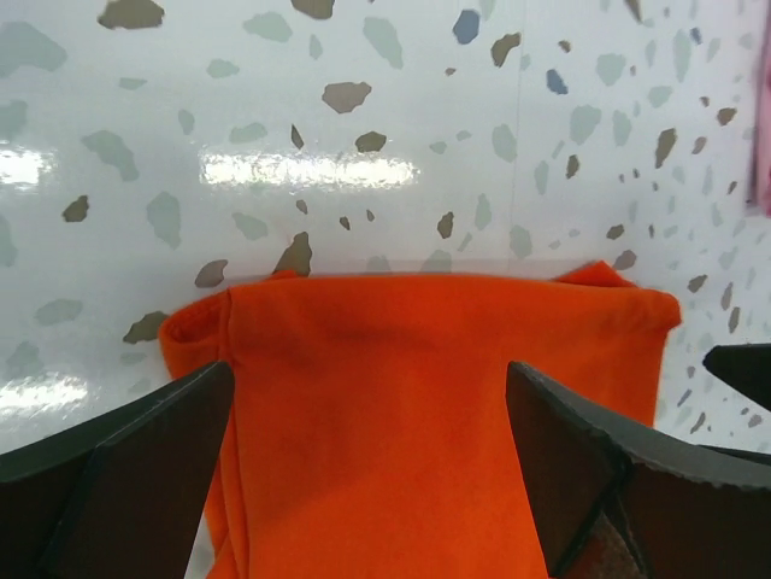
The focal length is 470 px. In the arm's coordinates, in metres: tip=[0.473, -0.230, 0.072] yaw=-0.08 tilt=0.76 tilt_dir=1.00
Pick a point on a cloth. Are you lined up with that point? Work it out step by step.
Cloth: at (368, 465)
Spot straight below the gripper: (327, 336)
Offset right in the picture ≈ 0.019 m
Offset up in the picture ≈ -0.063 m
Picture right, in the arm's axes = (cos(yaw), sin(yaw)) = (cos(-0.08), sin(-0.08)) = (0.997, -0.080)
Picture up, in the arm's axes = (-sin(yaw), cos(yaw)) = (0.080, 0.997)
Move = offset right × picture right + offset up × picture up = 0.019 × (0.997, -0.080) + (-0.063) × (0.080, 0.997) = (0.014, -0.064) m
Target = tip + move = (0.473, -0.230) + (0.014, -0.064) = (0.487, -0.294) m
Distance to move = √(0.014² + (-0.064)²) = 0.066 m
Lined up (within 0.02 m)? 0.066 ≥ 0.02, so no
